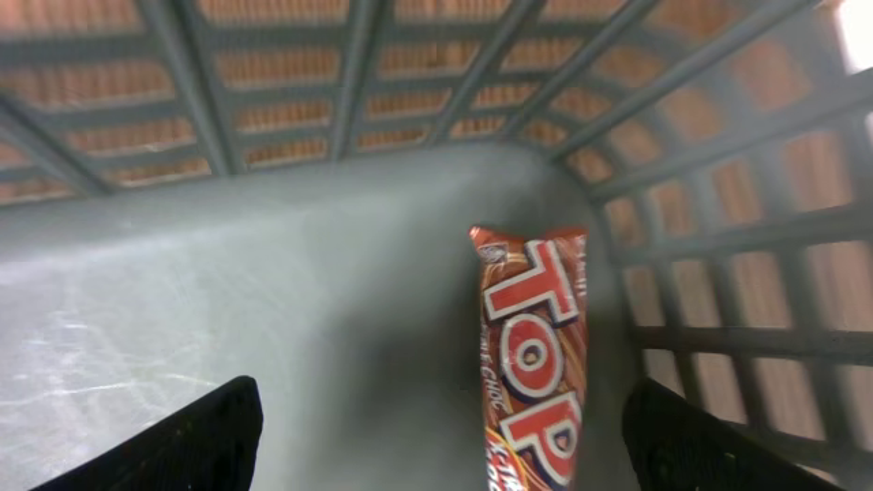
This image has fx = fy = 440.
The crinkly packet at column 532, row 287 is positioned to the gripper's right.
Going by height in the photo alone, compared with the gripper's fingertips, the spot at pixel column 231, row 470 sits lower.
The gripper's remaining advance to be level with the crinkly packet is 7.4 cm.
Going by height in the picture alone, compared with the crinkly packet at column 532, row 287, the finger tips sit lower.
